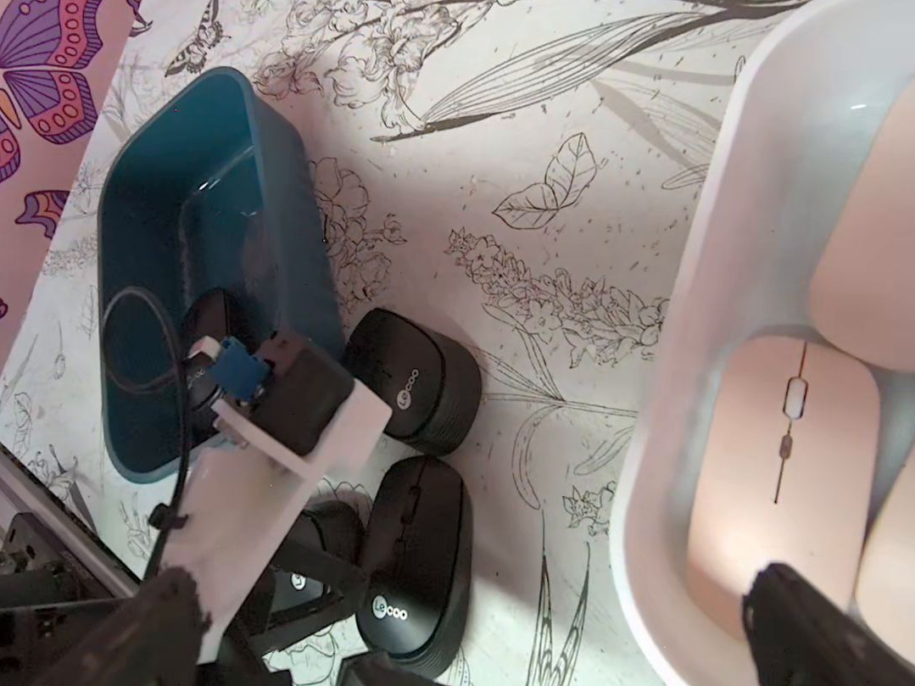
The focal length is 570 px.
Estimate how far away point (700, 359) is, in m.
0.23
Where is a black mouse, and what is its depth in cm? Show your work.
Pixel: (421, 524)
Edges: (362, 559), (471, 572)
Size in the image = √((471 - 362)² + (572 - 559)²) = 110 px
True size ≈ 5.6 cm
Depth = focal length × true size / size in the image = 570 × 5.6 / 110 = 29.0 cm
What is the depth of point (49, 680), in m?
0.07
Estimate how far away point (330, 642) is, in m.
0.33
